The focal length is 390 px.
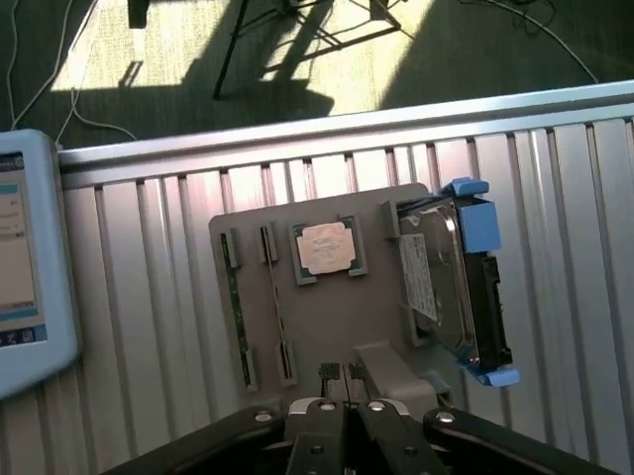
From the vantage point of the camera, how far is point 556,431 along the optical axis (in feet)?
1.222

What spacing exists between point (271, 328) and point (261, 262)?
0.200 feet

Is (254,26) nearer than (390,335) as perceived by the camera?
No

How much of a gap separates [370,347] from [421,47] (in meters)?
1.132

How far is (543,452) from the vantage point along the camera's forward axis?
0.082 m

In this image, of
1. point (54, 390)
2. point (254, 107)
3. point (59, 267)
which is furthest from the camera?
point (254, 107)

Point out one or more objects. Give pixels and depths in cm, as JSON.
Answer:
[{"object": "square silver processor", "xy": [325, 248], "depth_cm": 34.8}, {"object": "hard drive", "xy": [450, 287], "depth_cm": 23.2}]

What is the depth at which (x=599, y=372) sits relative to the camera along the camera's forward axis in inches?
14.72

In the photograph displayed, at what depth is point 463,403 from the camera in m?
0.371

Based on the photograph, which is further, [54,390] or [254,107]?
[254,107]

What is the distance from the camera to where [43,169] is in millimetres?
332

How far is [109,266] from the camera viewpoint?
1.201 ft

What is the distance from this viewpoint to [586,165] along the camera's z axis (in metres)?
0.376

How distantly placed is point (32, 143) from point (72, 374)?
0.212 m

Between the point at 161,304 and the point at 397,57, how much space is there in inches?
43.96

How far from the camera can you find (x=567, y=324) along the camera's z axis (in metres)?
0.374

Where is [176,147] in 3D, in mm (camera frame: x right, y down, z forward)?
(-131, -90, 368)

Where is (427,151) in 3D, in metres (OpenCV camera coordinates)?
(0.108, -0.088, 0.376)
